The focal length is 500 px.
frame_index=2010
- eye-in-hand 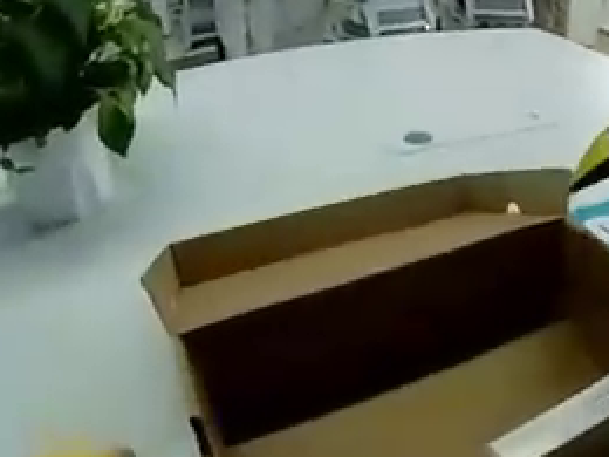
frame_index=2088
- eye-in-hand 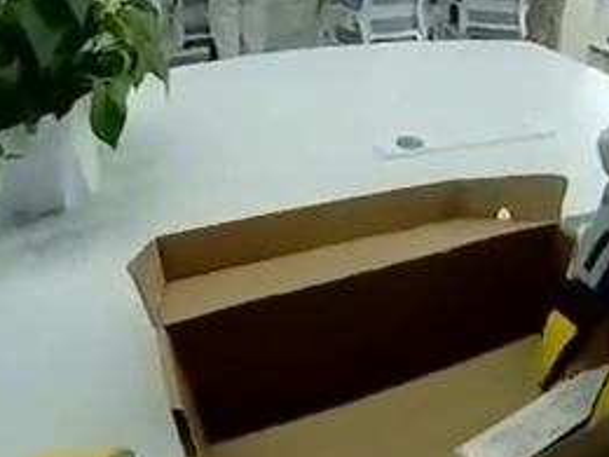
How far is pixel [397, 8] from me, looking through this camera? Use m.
Approximately 2.651 meters.

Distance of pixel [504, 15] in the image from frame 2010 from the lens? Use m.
Approximately 2.928 meters.

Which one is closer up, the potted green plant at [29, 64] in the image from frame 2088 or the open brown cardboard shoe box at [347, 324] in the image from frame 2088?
The open brown cardboard shoe box.

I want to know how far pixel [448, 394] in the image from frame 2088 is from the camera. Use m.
Approximately 0.321 meters.

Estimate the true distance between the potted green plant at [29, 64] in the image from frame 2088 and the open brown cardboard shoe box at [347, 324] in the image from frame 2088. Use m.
Approximately 0.400 meters.

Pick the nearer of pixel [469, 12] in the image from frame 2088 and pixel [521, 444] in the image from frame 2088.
Pixel [521, 444] in the image from frame 2088.

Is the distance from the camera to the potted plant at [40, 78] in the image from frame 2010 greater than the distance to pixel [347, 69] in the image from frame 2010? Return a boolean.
False

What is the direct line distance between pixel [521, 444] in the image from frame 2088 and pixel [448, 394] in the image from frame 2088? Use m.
Approximately 0.105 meters.

